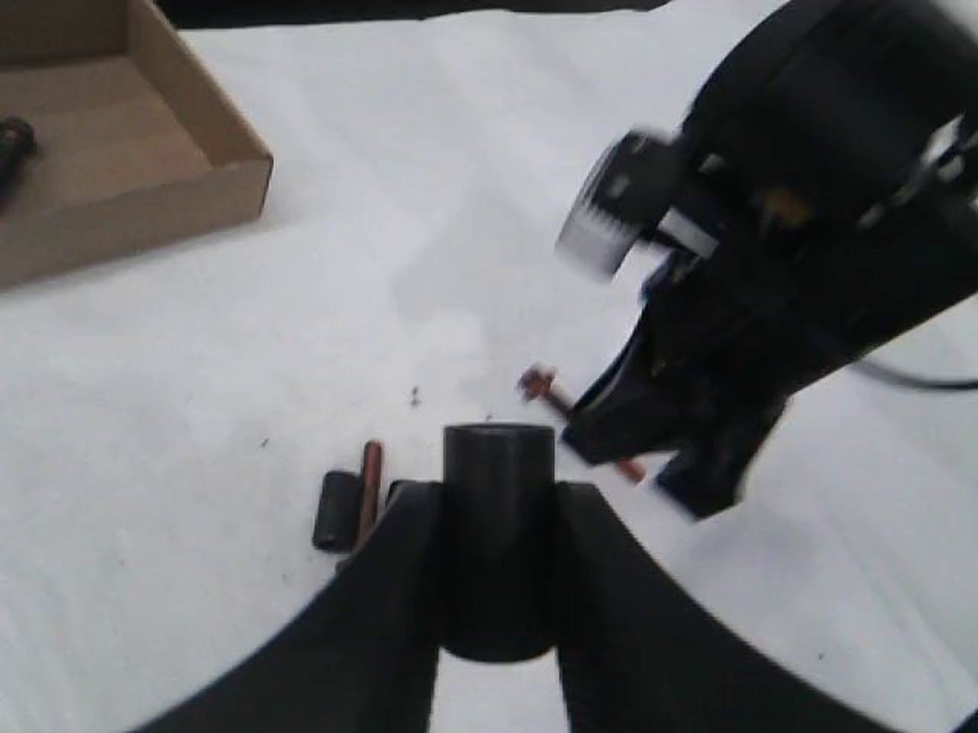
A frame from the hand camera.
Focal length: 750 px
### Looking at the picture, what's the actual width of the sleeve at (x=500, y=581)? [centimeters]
1.5 centimeters

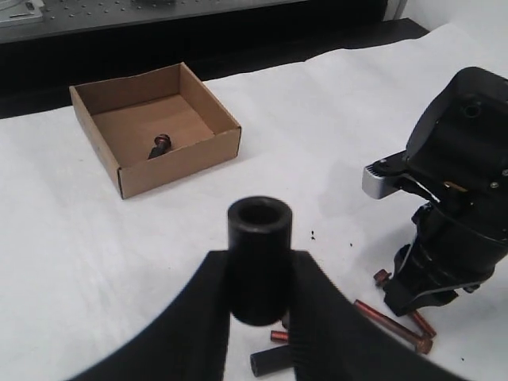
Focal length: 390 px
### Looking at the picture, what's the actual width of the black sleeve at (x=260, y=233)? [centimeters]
1.7 centimeters

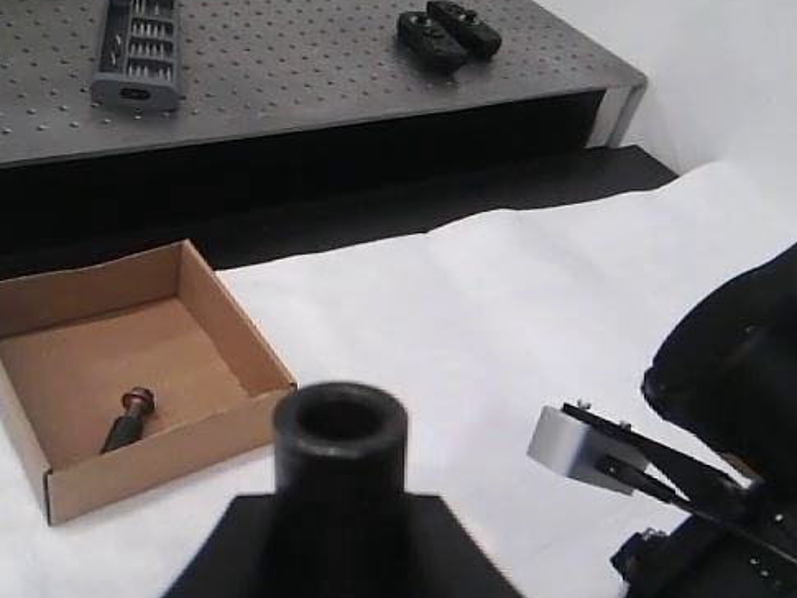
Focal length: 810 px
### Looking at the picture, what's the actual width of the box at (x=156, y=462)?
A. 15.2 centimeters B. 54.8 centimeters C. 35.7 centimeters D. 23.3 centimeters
A.

